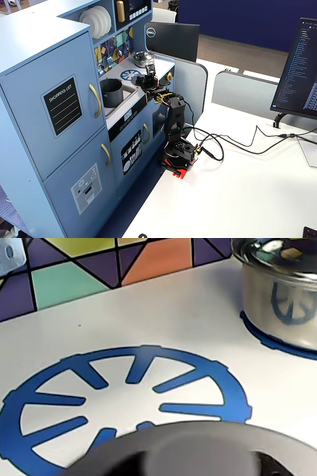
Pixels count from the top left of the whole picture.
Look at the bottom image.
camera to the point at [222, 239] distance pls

approximately 34.7 centimetres

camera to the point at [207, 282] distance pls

approximately 31.5 centimetres

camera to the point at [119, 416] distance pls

approximately 18.3 centimetres

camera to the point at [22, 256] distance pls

approximately 26.3 centimetres

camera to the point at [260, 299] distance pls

approximately 22.5 centimetres

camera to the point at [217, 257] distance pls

approximately 35.2 centimetres

